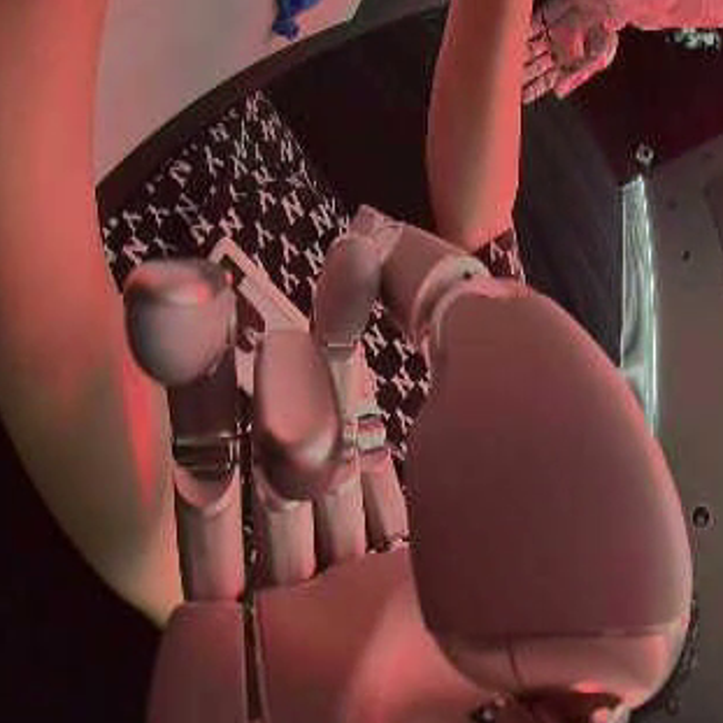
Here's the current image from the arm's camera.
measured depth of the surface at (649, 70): 123.4 centimeters
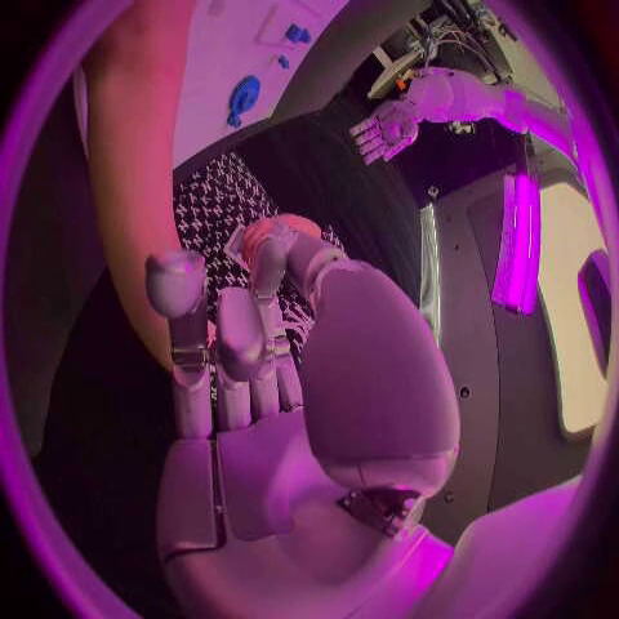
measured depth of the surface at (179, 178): 22.6 centimeters
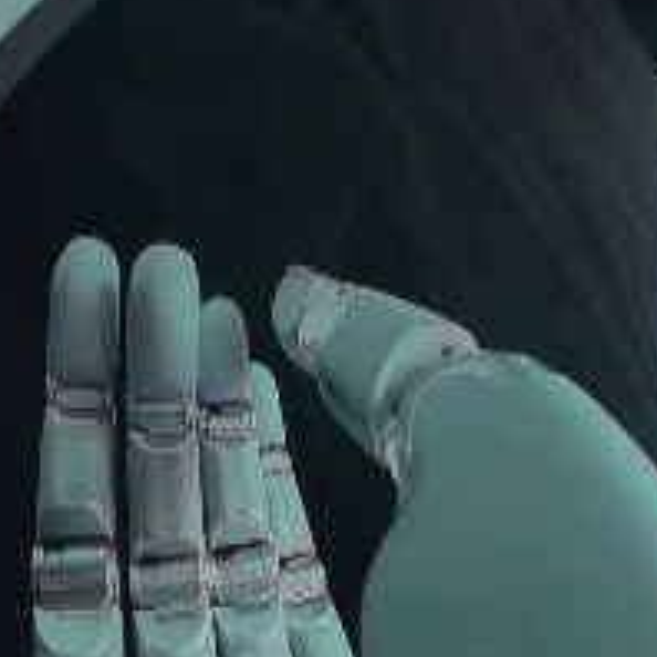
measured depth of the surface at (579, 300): 111.2 centimeters
